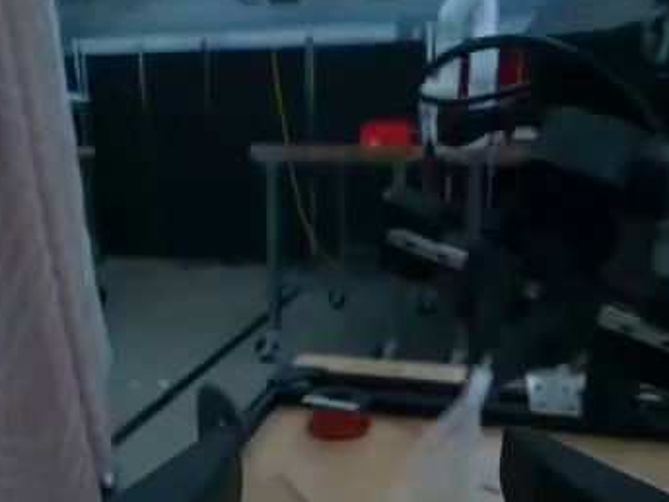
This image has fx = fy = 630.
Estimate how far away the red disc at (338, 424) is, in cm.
65.1
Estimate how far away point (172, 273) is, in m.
4.762
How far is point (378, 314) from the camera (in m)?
3.608
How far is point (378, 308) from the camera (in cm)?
374.4
